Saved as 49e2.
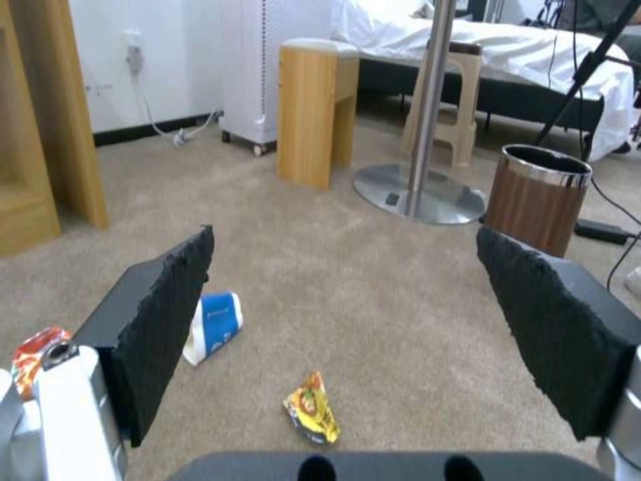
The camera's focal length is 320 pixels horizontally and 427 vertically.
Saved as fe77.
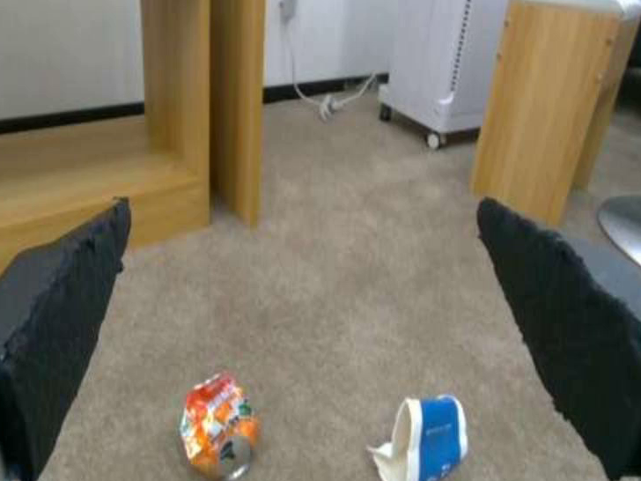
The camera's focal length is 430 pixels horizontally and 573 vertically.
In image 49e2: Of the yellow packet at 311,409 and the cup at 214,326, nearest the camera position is the yellow packet.
